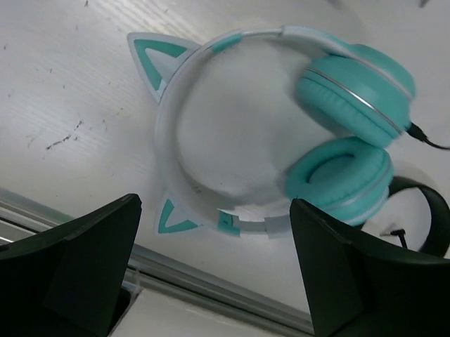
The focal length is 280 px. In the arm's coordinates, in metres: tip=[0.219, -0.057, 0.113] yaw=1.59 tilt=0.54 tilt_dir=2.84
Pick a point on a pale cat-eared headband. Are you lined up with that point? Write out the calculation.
Pale cat-eared headband: pixel (169, 133)
Spot straight below the gripper: (196, 145)
Gap right in the image ≈ -0.023 m
Gap up in the image ≈ 0.012 m
Image right, in the arm's axes = (cos(yaw), sin(yaw)) = (cos(1.59), sin(1.59)) = (-0.019, 1.000)
Image up, in the arm's axes = (-sin(yaw), cos(yaw)) = (-1.000, -0.019)
Move = gap right × image right + gap up × image up = -0.023 × (-0.019, 1.000) + 0.012 × (-1.000, -0.019) = (-0.012, -0.023) m
Target = tip + move = (0.219, -0.057) + (-0.012, -0.023) = (0.207, -0.080) m
Length of the move = √((-0.012)² + (-0.023)²) = 0.026 m
Lined up (within 0.02 m)? 0.026 ≥ 0.02, so no
